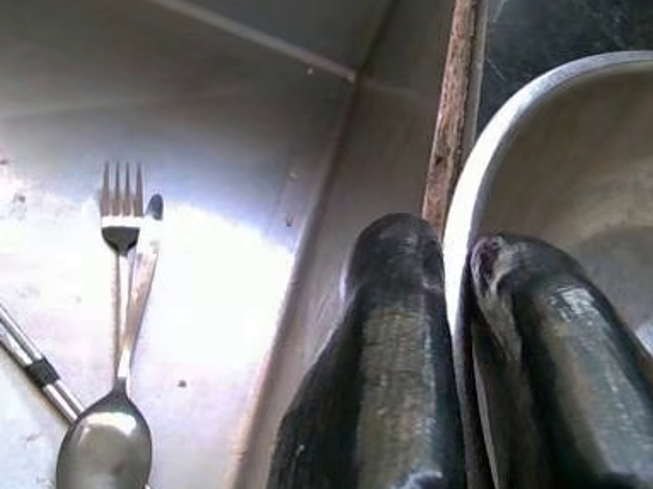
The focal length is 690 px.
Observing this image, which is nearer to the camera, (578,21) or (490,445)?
(490,445)

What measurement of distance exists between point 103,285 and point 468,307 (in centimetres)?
31.9

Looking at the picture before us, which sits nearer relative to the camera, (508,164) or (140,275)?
(508,164)

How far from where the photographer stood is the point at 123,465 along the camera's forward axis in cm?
32.7

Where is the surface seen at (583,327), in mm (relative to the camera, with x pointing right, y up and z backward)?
(26, -8, -68)

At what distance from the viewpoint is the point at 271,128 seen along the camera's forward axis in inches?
18.75

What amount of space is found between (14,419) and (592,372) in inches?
12.97

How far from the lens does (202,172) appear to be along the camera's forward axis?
439 millimetres

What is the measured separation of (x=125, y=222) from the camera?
39.9 cm

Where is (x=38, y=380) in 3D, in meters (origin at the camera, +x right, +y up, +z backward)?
(-0.143, -0.067, -0.343)

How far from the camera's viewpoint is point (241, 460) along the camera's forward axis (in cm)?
34.6

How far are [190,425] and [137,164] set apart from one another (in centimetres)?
17.1

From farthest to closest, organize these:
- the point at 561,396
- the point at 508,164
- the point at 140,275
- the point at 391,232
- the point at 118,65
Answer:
the point at 118,65 > the point at 140,275 > the point at 508,164 > the point at 391,232 > the point at 561,396

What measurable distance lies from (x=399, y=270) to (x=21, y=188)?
0.373 m

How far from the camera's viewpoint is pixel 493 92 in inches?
6.76

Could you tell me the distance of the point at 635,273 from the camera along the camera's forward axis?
0.162 metres

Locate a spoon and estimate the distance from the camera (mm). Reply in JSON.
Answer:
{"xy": [108, 450], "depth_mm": 328}

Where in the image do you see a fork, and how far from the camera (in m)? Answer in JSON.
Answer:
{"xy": [120, 207], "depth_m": 0.404}

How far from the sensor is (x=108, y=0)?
1.654 feet
